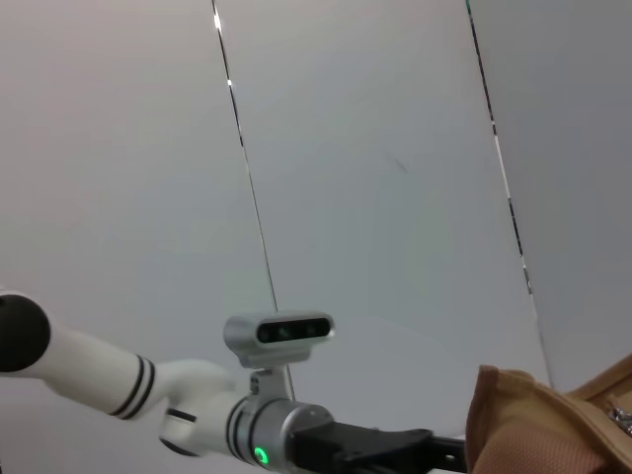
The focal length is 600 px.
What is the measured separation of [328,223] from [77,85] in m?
0.411

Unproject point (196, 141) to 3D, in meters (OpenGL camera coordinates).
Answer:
(-0.187, 0.143, -0.887)

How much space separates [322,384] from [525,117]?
1.654 ft

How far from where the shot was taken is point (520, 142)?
0.924m

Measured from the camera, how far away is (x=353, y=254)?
926mm

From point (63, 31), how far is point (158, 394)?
0.583 m

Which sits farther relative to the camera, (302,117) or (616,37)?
(302,117)

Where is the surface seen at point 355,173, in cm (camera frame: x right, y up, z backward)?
(5.2, 10.2, -93.5)

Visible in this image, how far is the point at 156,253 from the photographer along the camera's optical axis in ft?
2.841

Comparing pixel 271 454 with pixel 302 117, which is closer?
pixel 271 454

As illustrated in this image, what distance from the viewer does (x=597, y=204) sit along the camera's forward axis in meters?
0.792

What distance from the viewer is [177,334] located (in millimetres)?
865

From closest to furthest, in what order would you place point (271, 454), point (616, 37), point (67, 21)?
point (271, 454)
point (616, 37)
point (67, 21)

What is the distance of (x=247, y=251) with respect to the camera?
2.929ft

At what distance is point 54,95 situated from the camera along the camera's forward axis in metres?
0.850

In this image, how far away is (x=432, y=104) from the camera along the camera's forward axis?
0.966m

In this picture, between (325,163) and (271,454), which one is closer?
(271,454)

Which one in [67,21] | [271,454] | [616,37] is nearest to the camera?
[271,454]

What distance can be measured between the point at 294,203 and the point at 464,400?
0.409 metres

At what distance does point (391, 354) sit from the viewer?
0.928m

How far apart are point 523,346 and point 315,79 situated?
54.0cm

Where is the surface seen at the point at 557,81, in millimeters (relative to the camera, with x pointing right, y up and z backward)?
(320, 214, -823)

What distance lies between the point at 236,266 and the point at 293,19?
391 mm
